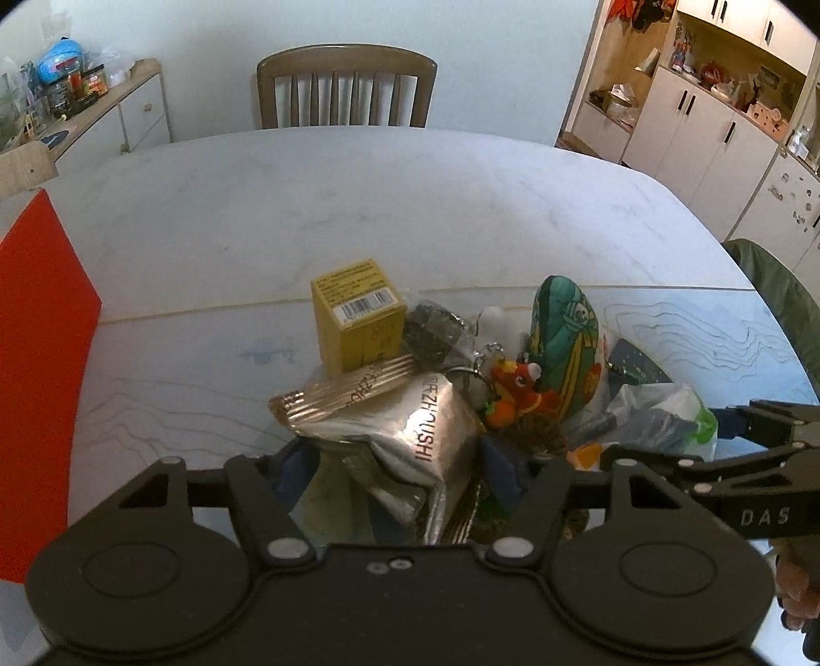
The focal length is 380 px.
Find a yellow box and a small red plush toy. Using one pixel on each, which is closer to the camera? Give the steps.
Yellow box: at (360, 311), depth ≈ 15.0 cm
Small red plush toy: at (513, 380), depth ≈ 17.7 cm
Compare the depths: 15.0 < 17.7
Closer: yellow box
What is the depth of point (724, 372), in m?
0.26
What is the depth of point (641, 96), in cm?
178.7
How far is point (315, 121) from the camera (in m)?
0.87
